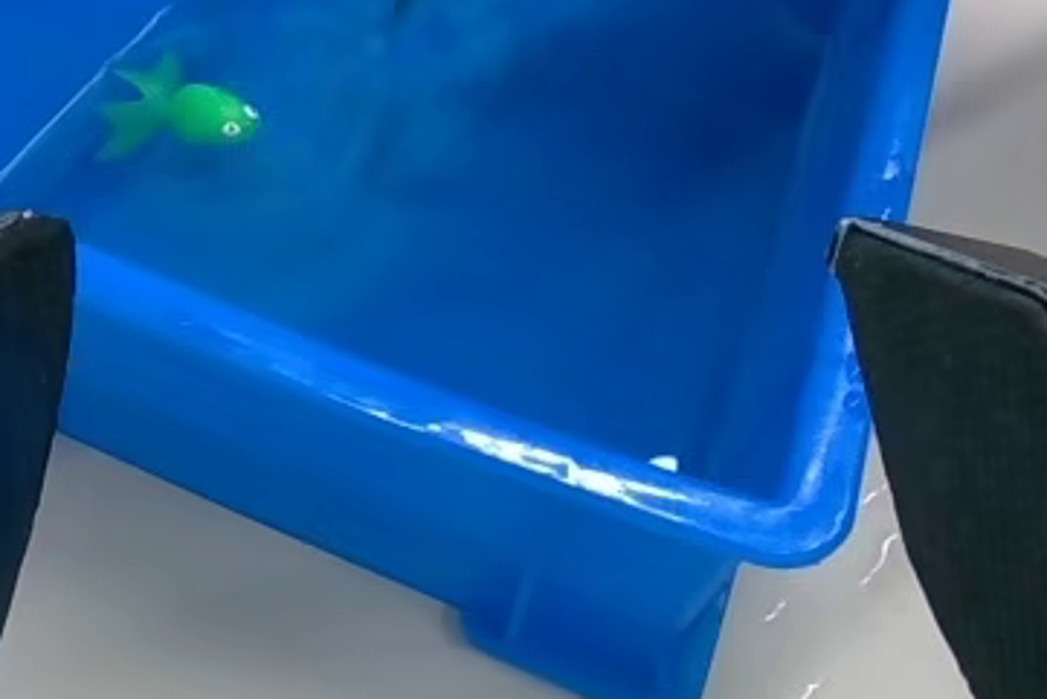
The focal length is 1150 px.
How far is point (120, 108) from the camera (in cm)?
28.0
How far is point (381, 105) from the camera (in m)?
0.294
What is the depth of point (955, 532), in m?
0.081
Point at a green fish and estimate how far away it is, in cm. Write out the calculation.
Location: (204, 111)
Opposite edges: (103, 111), (236, 97)
Apparent size = sqrt((236 - 103)**2 + (111 - 97)**2) = 134 px
True size ~ 3.2 cm
Distance = focal length * true size / apparent size = 1150 * 3.2 / 134 = 27.5 cm
